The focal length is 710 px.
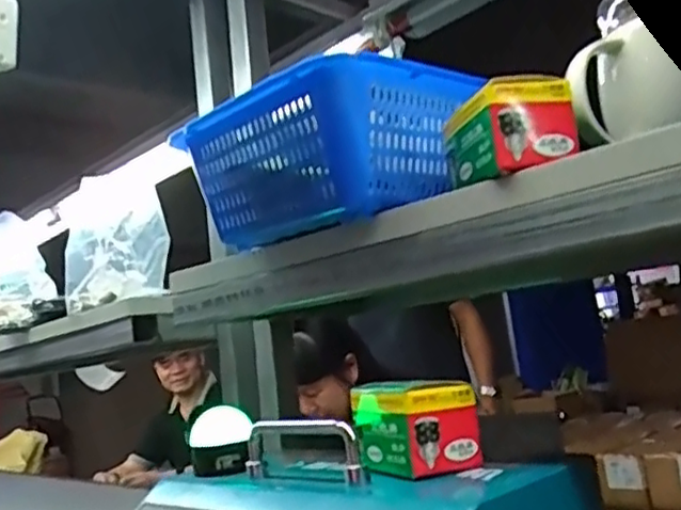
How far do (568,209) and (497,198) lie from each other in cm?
4.8

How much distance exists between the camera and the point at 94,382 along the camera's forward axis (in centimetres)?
152.9

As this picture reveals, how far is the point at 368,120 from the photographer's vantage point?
45.4cm

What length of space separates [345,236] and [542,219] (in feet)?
0.513

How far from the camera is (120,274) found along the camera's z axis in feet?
2.960

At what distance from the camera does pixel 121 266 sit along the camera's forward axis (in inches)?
35.71

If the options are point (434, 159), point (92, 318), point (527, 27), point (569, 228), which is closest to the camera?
point (569, 228)

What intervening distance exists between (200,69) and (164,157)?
68.8cm

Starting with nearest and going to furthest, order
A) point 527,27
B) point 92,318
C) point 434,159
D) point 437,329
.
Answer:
point 434,159
point 92,318
point 527,27
point 437,329

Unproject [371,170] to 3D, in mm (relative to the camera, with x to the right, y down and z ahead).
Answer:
(20, -54, 453)

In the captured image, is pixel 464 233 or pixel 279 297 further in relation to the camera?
pixel 279 297

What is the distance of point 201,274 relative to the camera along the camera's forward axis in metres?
0.627

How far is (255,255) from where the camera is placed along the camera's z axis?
0.565 metres

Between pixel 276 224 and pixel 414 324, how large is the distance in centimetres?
161.5

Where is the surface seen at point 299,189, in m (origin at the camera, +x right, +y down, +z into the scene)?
(-0.028, -0.045, 0.491)

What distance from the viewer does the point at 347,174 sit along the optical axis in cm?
46.4

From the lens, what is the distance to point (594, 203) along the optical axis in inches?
14.23

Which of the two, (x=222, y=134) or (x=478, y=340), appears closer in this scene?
(x=222, y=134)

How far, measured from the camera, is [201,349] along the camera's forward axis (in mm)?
2304

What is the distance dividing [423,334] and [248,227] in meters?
1.644

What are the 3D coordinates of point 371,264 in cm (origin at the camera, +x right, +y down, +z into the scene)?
(2.2, 0.6, 49.1)

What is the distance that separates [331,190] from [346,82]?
6.9 cm

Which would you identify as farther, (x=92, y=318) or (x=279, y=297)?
(x=92, y=318)
